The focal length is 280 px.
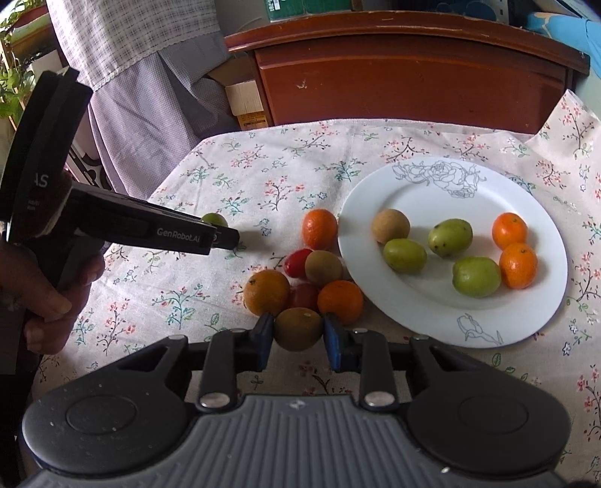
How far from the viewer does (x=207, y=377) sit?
0.215 ft

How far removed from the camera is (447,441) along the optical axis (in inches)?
1.56

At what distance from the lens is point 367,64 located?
0.941 feet

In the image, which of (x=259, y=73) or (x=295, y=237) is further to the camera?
(x=259, y=73)

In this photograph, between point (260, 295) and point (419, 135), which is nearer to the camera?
point (260, 295)

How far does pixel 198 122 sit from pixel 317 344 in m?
0.550

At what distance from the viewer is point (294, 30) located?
0.875 feet

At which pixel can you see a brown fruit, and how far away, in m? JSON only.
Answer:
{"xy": [299, 329], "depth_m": 0.128}

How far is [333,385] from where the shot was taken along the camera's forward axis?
15.7cm

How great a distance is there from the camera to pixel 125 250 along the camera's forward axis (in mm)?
292

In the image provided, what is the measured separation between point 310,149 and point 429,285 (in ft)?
0.787

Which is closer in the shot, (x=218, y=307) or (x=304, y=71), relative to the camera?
(x=218, y=307)

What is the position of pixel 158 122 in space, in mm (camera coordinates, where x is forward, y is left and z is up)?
(508, 300, 283)

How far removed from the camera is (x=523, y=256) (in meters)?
0.148

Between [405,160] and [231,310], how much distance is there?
226 millimetres

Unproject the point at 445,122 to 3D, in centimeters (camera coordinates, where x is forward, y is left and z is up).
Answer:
(31.1, -20.2, 17.7)

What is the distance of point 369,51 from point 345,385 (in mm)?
354

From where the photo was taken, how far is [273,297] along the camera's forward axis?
0.606ft
